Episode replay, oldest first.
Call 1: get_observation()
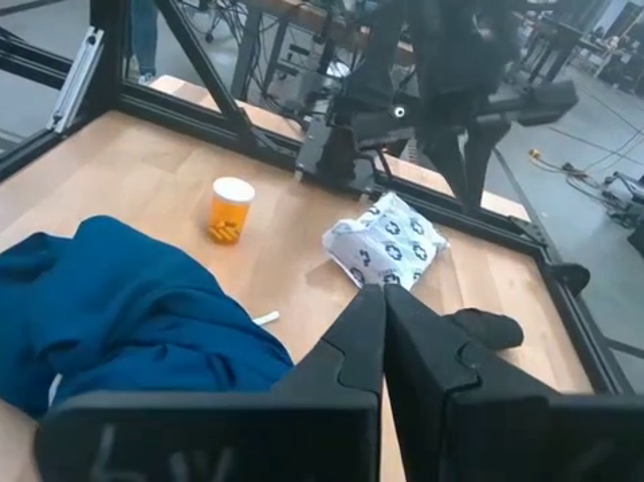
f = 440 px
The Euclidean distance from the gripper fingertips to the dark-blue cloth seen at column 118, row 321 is 9.4 inches.
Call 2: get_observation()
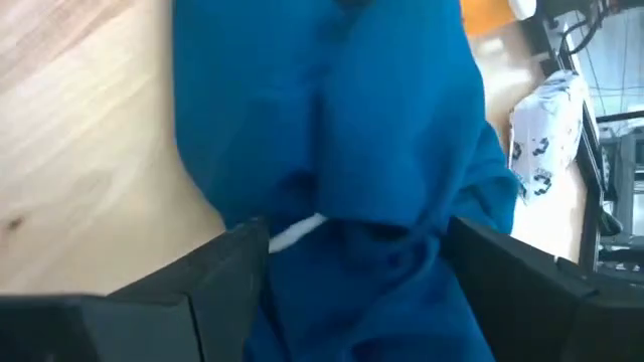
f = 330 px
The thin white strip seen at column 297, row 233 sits 0.8 inches from the gripper's fingertips.
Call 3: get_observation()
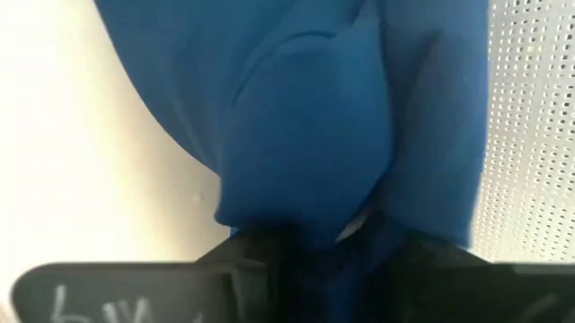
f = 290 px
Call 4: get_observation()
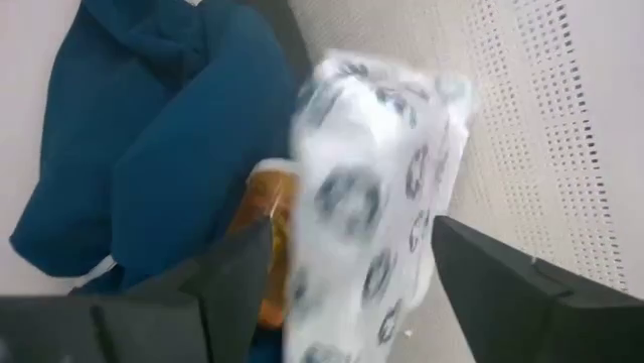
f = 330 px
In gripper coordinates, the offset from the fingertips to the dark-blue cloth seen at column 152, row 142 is 3.0 inches to the left, 1.0 inches up and 1.1 inches forward.
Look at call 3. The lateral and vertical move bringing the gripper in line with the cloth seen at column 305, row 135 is 0.2 inches to the left and 1.2 inches up.
